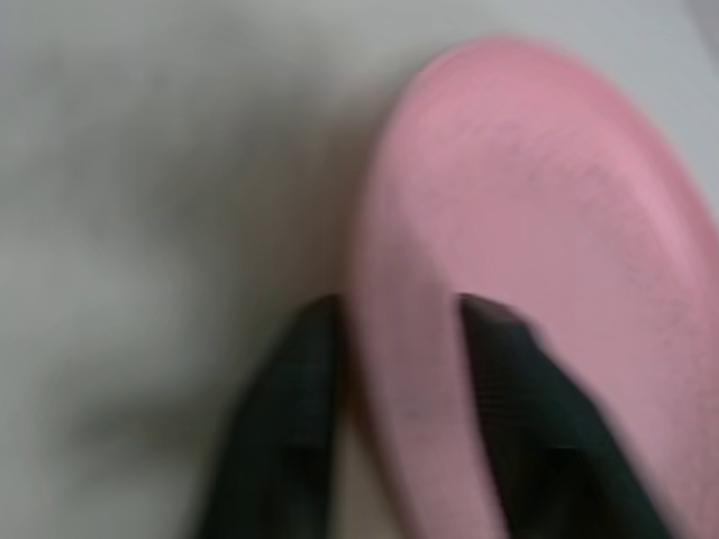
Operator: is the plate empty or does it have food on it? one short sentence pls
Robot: The part of the plate in view looks empty.
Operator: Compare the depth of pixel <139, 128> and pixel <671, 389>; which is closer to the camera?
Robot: pixel <139, 128>
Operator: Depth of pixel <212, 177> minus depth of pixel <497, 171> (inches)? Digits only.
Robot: -2.0
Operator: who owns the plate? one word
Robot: Unknown
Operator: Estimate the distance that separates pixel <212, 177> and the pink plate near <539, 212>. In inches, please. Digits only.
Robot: 4.8
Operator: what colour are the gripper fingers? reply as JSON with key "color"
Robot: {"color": "black"}
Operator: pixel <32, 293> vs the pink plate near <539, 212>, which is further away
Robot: pink plate near <539, 212>
